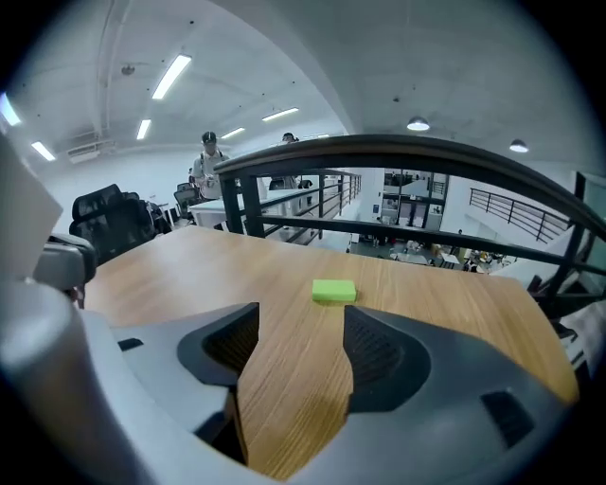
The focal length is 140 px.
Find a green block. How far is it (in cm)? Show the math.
Pixel: (333, 291)
Opposite edges: (312, 290), (355, 290)
Size in the image = 355 - 312 = 43 px
Physical size ~ 6.3 cm
Distance = focal length * physical size / size in the image = 140 * 6.3 / 43 = 20.5 cm
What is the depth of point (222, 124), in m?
4.437
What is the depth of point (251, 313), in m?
0.082
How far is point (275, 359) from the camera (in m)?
0.123
